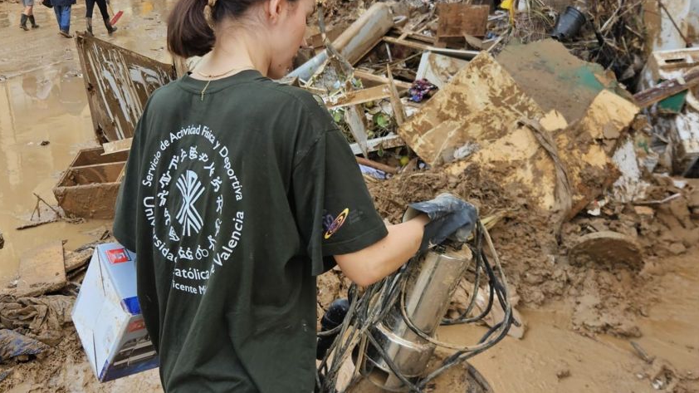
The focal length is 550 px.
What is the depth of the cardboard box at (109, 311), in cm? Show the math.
Edges: (98, 244), (127, 376)
True size ≈ 37.6 cm
Size in the image = sqrt((127 - 98)^2 + (376 - 244)^2) = 135 px
Distance = focal length * true size / size in the image = 550 * 37.6 / 135 = 153.2 cm
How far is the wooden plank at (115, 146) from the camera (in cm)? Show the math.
Edges: (102, 148), (131, 143)
True size ≈ 25.8 cm
Size in the image = sqrt((131 - 102)^2 + (148 - 143)^2) = 29 px
Distance = focal length * true size / size in the image = 550 * 25.8 / 29 = 489.3 cm
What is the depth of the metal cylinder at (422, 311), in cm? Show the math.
Edges: (448, 247), (388, 389)
True size ≈ 38.6 cm
Size in the image = sqrt((448 - 388)^2 + (389 - 247)^2) = 154 px
Distance = focal length * true size / size in the image = 550 * 38.6 / 154 = 137.9 cm
